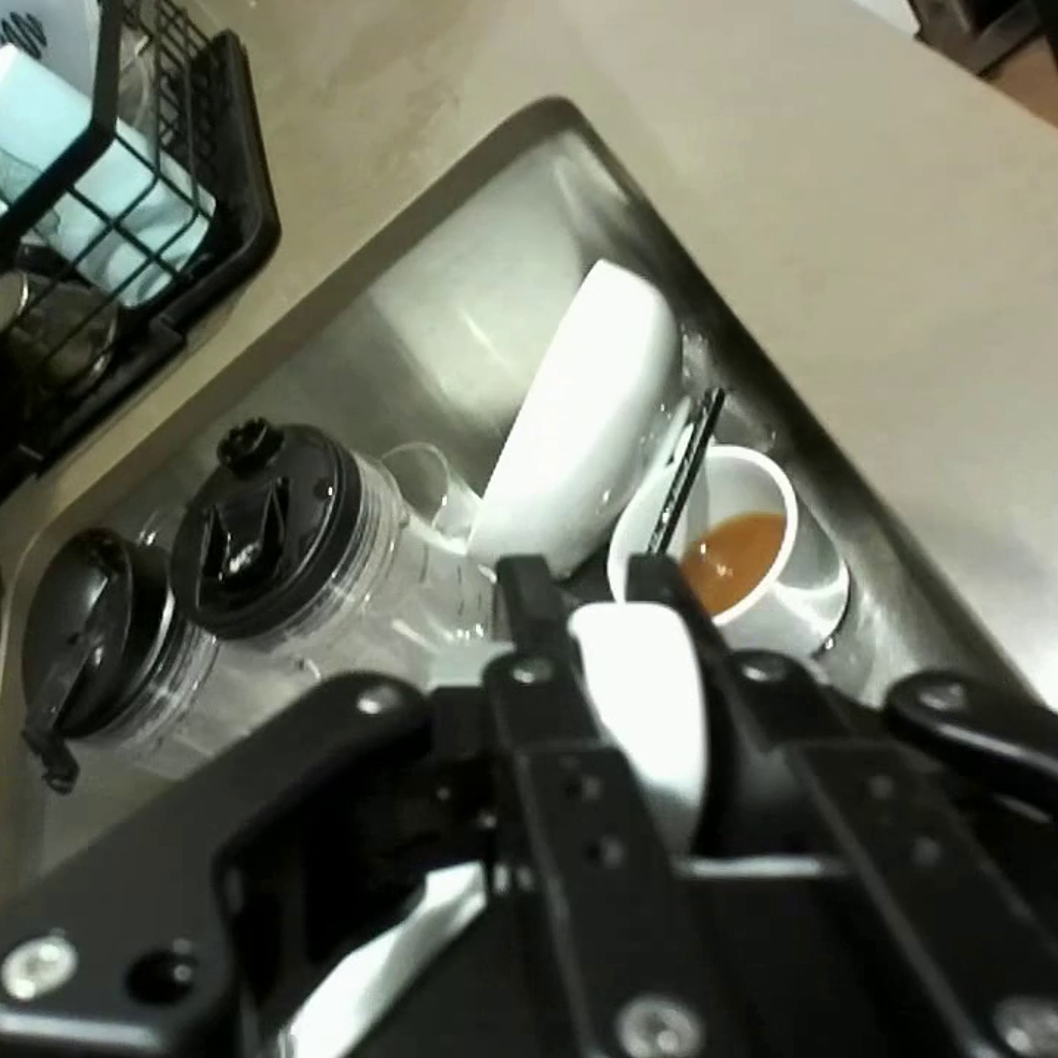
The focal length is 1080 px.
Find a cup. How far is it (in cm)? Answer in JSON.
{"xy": [788, 614], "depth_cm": 43.5}
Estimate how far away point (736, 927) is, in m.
0.09
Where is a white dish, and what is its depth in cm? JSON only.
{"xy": [606, 401], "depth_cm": 48.9}
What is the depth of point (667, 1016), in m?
0.07
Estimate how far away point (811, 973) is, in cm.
8.5
